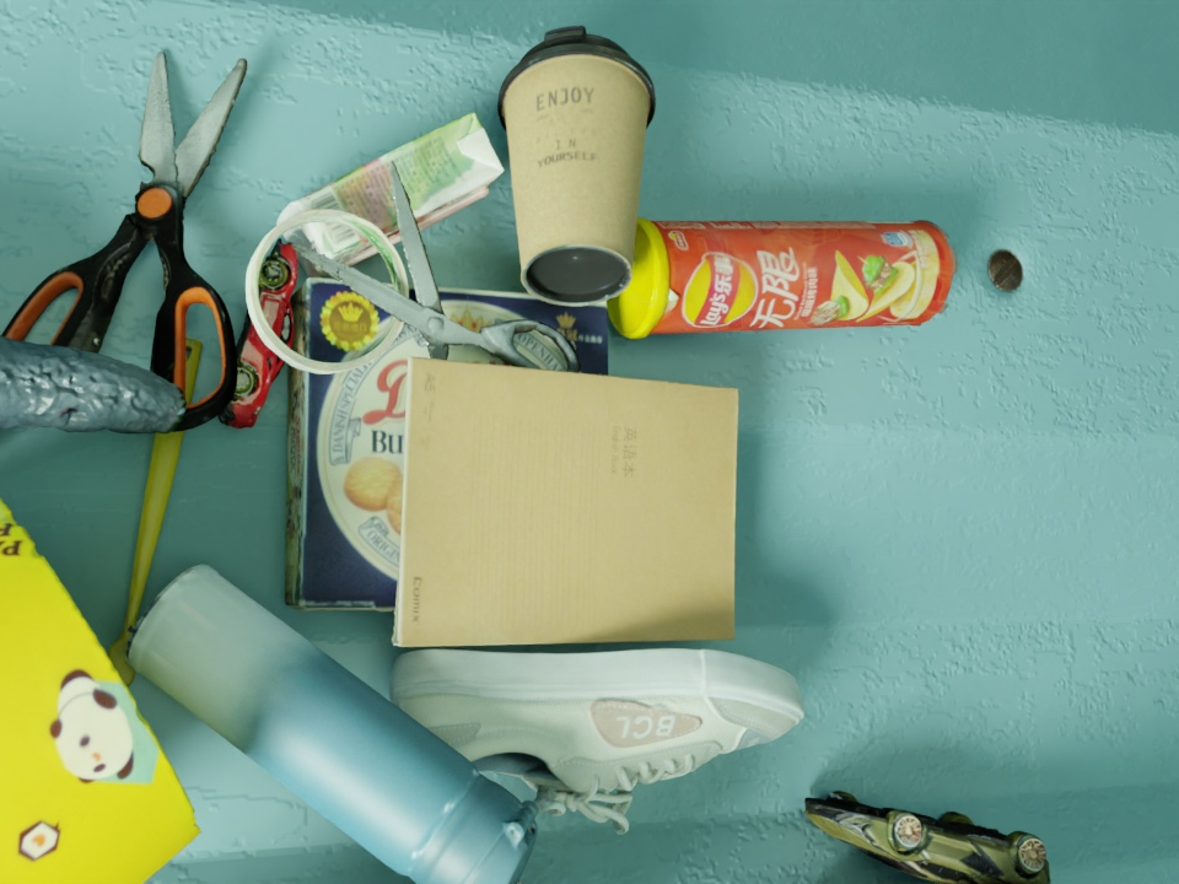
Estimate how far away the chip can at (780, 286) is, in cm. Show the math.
Edge pixels: (629, 281), (953, 281)
Real size parallel to the image plane: about 20.2 cm
Apparent size = 953 - 629 = 324 px
Focal length: about 1130 px
Distance = focal length * real size / apparent size = 1130 * 20.2 / 324 = 70.5 cm
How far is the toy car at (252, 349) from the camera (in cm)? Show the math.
Edge pixels: (288, 245), (241, 428)
Real size parallel to the image plane: about 10.3 cm
Apparent size = sqrt((288 - 241)^2 + (428 - 245)^2) = 189 px
Distance = focal length * real size / apparent size = 1130 * 10.3 / 189 = 61.6 cm
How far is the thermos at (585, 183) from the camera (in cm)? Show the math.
Edge pixels: (585, 29), (550, 302)
Real size parallel to the image plane: about 15.7 cm
Apparent size = sqrt((585 - 550)^2 + (302 - 29)^2) = 275 px
Distance = focal length * real size / apparent size = 1130 * 15.7 / 275 = 64.5 cm
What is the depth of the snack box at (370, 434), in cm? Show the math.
Edge pixels: (332, 280), (332, 608)
Real size parallel to the image plane: about 18.6 cm
Apparent size = 608 - 280 = 328 px
Distance = focal length * real size / apparent size = 1130 * 18.6 / 328 = 64.1 cm
